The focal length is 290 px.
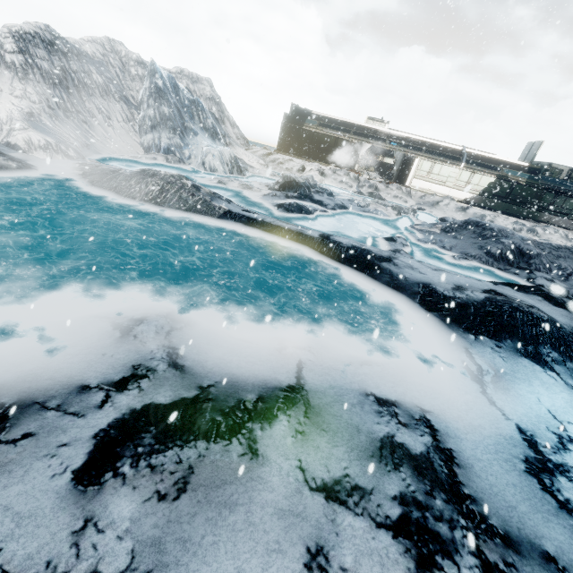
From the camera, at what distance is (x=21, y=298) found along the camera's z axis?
16.2ft

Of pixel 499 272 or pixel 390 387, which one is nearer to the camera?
pixel 390 387

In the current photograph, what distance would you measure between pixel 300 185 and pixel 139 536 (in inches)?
646

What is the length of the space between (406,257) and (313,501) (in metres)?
9.44

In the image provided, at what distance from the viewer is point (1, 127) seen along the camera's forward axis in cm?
1204

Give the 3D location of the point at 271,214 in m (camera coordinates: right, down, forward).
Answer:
(-0.66, -3.23, 12.82)

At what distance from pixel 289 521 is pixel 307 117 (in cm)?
3469

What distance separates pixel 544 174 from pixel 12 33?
39.1 metres

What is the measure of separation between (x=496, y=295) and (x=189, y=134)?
20220 mm

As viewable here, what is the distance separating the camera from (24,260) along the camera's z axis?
19.7 ft

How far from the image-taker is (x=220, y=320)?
18.2 ft

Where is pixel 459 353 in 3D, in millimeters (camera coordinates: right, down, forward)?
(3765, 1450, 6227)

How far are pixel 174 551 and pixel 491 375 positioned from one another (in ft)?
19.7

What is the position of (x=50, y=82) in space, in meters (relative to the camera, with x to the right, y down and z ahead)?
(-11.89, -10.27, 14.45)

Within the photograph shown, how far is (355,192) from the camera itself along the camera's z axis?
2380cm

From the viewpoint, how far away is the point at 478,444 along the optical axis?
4098mm

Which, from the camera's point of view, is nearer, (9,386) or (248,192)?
(9,386)

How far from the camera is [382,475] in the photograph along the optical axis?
3.14 metres

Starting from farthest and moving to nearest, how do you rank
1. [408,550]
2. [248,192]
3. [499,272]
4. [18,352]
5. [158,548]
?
1. [248,192]
2. [499,272]
3. [18,352]
4. [408,550]
5. [158,548]

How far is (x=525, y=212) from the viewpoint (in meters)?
26.6

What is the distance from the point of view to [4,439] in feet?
9.15

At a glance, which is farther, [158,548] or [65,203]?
[65,203]

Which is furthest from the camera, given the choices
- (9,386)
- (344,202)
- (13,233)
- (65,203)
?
(344,202)
